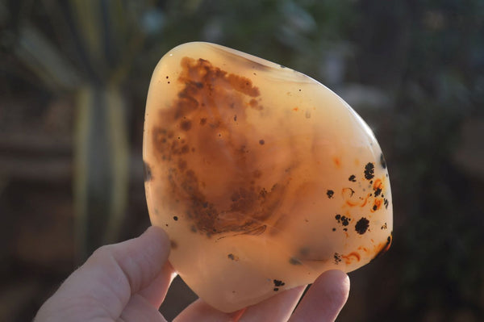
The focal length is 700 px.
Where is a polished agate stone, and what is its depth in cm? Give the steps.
Location: (259, 176)
Endpoints: (157, 64), (348, 270)
Apparent span = sqrt((348 - 157)^2 + (270 - 64)^2) = 281 px
True span ≈ 9.8 cm
Depth = focal length * true span / apparent span = 700 * 9.8 / 281 = 24.4 cm
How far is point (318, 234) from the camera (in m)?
0.244
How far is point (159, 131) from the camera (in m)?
0.248
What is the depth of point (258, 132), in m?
0.241
